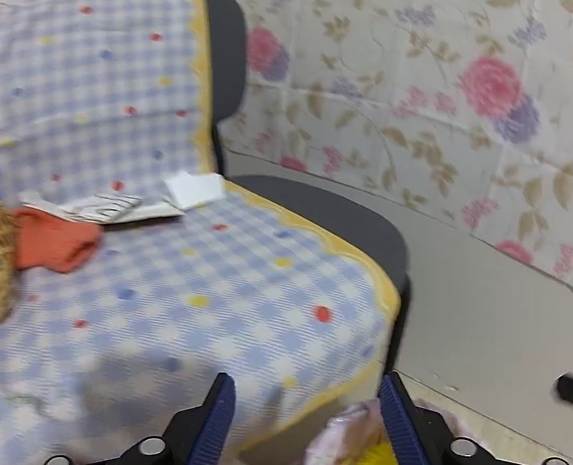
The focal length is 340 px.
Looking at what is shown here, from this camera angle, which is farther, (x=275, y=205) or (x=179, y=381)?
(x=275, y=205)

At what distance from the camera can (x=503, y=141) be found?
47.0 centimetres

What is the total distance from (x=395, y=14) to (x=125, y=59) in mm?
454

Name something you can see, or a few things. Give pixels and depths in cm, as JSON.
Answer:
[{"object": "floral wall covering", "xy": [522, 89], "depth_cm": 41.9}, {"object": "white paper scrap", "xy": [196, 187], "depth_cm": 43.6}, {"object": "orange cloth", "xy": [53, 245], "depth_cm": 27.1}, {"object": "blue checked cloth", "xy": [149, 308], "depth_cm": 23.9}]

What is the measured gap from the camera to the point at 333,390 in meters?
0.274

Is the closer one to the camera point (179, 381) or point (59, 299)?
point (179, 381)

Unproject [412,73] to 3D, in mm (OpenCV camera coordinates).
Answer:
(216, -297, 532)

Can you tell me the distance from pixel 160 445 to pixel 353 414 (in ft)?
1.180

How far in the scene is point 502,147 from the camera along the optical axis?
0.475 metres

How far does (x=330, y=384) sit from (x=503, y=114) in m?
0.502

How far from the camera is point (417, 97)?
0.542 m

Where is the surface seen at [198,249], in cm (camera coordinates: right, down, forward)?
(-8.7, 1.5, 32.6)

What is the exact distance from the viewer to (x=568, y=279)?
44.8 cm

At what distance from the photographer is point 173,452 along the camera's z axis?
67 mm

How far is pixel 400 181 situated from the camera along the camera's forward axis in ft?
2.022

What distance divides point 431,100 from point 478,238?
0.263 m

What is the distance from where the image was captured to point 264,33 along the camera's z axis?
680 mm

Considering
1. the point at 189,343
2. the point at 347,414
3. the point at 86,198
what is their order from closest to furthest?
1. the point at 189,343
2. the point at 347,414
3. the point at 86,198
